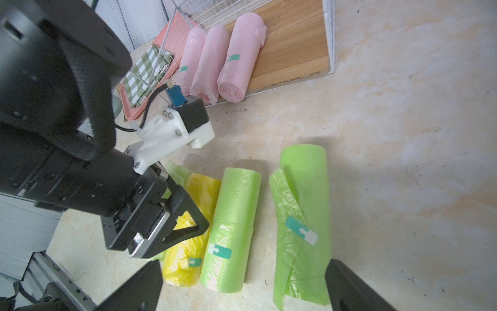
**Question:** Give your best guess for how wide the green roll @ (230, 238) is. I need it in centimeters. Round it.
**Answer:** Close to 5 centimeters.

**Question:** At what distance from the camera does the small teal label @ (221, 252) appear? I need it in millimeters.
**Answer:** 187 millimeters or so.

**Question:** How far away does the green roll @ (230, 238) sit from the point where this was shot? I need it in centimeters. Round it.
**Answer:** 19 centimeters, roughly.

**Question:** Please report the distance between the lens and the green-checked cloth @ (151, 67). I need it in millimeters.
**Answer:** Somewhere near 495 millimeters.

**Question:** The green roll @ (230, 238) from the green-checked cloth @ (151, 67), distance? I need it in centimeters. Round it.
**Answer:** It comes to 52 centimeters.

